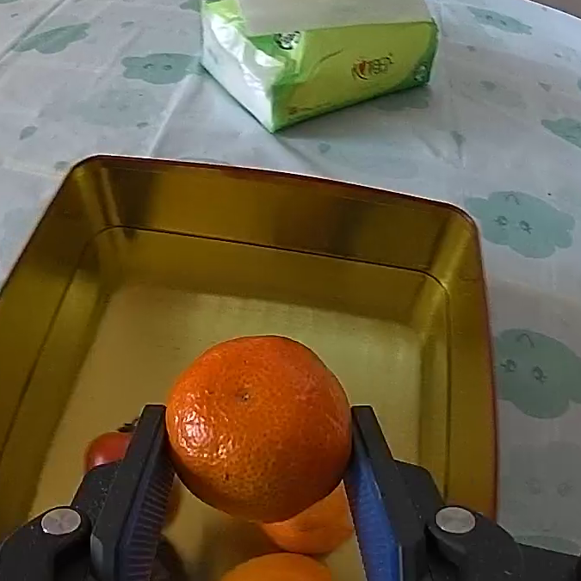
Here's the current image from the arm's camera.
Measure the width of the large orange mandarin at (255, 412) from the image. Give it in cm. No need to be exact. approx. 4 cm
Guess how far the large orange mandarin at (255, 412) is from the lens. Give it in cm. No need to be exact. approx. 10 cm
